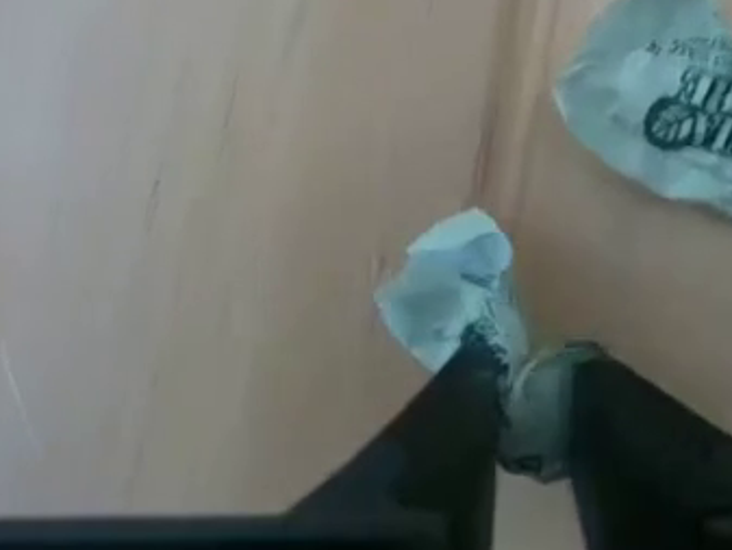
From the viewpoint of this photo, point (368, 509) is 6.0 cm away.
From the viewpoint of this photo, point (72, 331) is 12.7 cm away.
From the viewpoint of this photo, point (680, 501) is 5.8 cm away.
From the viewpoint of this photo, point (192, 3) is 12.2 cm away.
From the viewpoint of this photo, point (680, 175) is 10.4 cm away.
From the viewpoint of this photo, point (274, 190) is 12.0 cm away.
